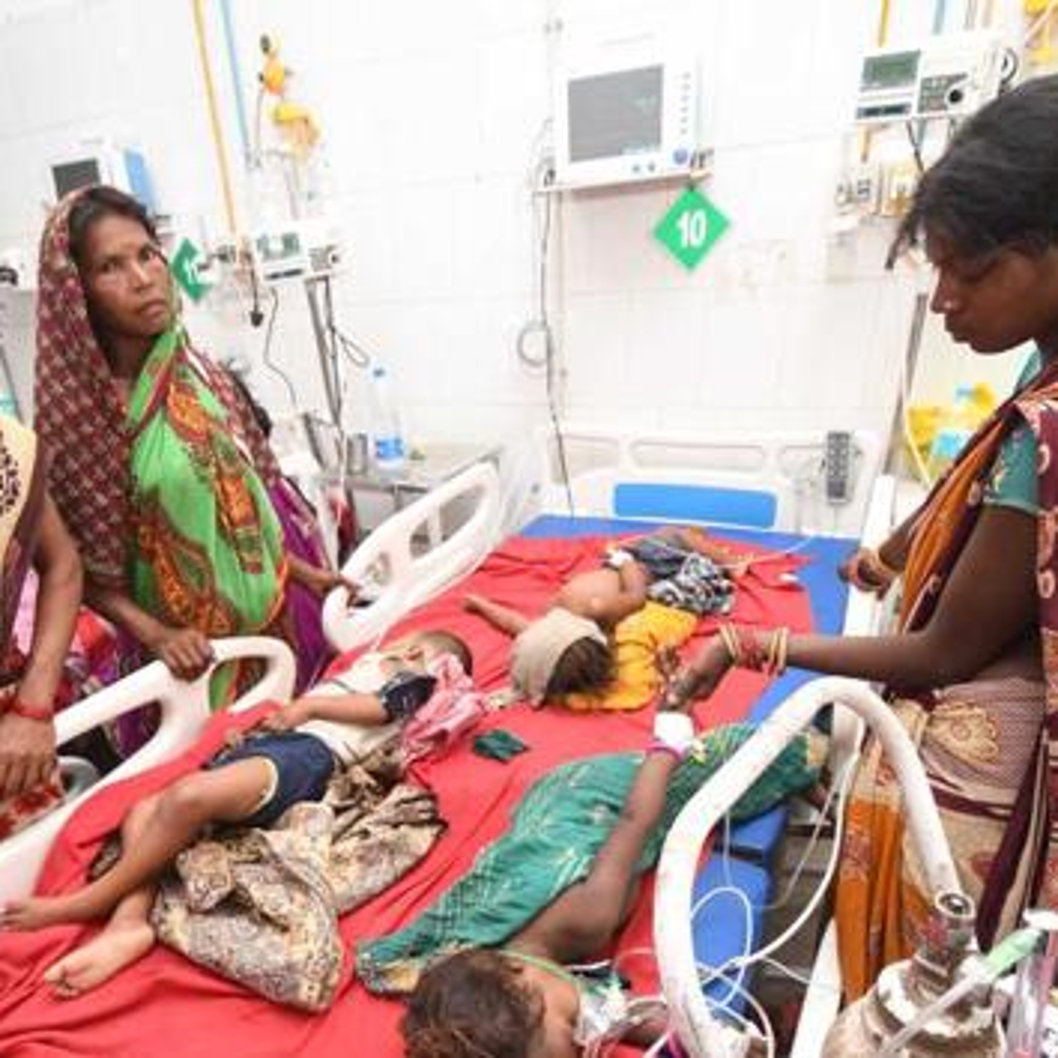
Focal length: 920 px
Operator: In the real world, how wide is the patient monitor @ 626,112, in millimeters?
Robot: My estimate is 368 millimeters.
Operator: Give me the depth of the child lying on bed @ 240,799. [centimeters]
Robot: Around 129.7 centimeters.
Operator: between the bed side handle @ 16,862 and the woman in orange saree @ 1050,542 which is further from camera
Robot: The bed side handle is more distant.
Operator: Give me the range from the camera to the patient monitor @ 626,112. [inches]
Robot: It's roughly 80.6 inches from the lens.
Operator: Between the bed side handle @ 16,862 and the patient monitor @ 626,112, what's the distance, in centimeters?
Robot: approx 186.9 centimeters
